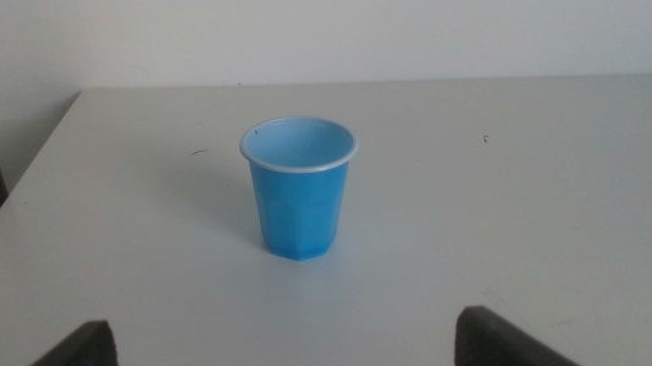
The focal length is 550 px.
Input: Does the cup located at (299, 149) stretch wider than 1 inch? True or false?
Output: True
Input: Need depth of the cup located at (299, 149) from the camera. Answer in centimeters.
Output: 39.0
